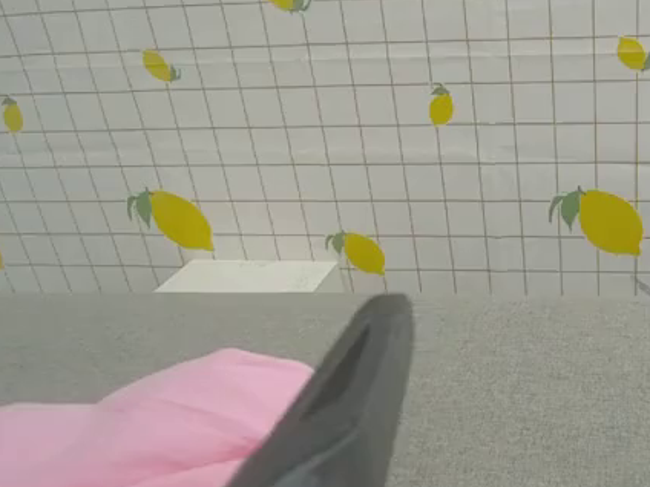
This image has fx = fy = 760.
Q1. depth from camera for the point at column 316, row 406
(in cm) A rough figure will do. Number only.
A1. 9

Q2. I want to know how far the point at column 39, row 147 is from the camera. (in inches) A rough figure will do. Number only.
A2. 46

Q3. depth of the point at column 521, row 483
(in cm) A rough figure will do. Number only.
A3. 30

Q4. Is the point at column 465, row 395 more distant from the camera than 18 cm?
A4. yep

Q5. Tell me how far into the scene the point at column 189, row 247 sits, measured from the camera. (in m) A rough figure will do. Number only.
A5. 1.15

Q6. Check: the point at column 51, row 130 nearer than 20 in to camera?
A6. nope

